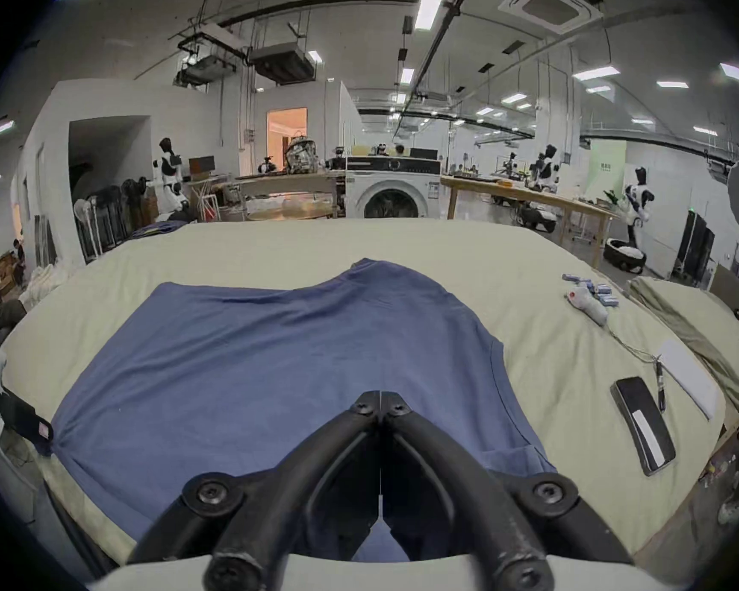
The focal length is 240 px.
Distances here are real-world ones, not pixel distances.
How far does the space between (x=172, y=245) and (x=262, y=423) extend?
86.0cm

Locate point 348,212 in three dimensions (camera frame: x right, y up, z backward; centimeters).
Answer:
(-13.9, 52.6, -148.9)

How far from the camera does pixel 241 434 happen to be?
0.216 meters

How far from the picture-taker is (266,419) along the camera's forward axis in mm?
235

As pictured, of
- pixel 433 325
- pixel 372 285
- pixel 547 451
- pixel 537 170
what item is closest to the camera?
pixel 547 451

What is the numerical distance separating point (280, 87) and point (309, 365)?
7.260 m

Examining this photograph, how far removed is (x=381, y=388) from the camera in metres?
0.278

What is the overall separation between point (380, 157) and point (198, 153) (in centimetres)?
549.2

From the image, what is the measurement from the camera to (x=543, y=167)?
300.9 centimetres

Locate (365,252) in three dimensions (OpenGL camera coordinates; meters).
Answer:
(-0.011, 0.114, -0.641)

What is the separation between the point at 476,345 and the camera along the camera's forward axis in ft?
1.057

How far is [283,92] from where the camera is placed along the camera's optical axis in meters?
4.590

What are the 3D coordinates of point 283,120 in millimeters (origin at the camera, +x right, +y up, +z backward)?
(-2390, 4706, -5214)

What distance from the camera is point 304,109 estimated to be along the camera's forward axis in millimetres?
4935

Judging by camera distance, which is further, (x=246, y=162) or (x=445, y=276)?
(x=246, y=162)

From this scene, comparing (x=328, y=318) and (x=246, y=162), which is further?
(x=246, y=162)

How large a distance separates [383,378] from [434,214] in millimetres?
1398

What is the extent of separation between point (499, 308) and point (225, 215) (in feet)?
16.414

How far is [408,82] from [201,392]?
8272 millimetres

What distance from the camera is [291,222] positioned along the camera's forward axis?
0.965 m

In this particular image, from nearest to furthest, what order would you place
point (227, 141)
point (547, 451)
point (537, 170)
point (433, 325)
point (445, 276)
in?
1. point (547, 451)
2. point (433, 325)
3. point (445, 276)
4. point (537, 170)
5. point (227, 141)

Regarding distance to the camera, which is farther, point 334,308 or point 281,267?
point 281,267

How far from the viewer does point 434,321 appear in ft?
1.268
